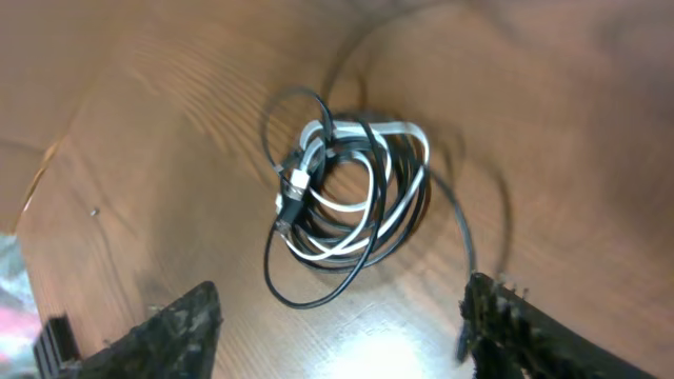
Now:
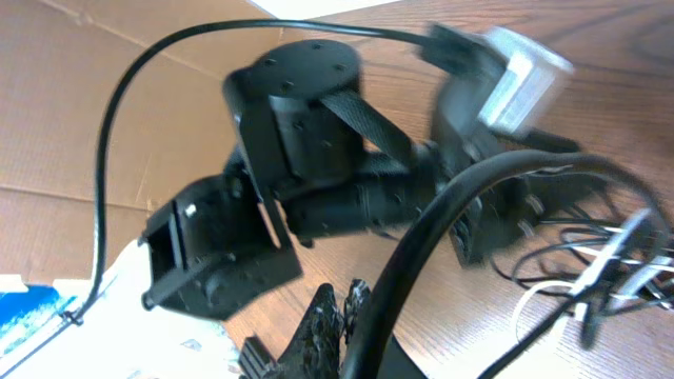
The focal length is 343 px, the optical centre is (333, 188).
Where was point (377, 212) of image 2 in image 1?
moved
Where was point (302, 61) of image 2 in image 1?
moved
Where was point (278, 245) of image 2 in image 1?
moved
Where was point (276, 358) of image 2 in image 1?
[82, 354]
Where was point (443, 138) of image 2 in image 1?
moved
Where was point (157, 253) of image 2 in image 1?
moved
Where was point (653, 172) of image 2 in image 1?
[583, 229]
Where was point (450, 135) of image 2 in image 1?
moved
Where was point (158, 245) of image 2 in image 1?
moved
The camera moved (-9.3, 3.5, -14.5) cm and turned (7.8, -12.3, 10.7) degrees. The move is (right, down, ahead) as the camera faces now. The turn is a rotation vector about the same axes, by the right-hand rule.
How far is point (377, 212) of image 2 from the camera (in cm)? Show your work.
In image 1: it moved, so can't triangulate
Estimated depth ≈ 21.4 cm
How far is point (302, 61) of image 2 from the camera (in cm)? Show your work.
In image 1: it moved, so can't triangulate
Estimated depth ≈ 17.6 cm
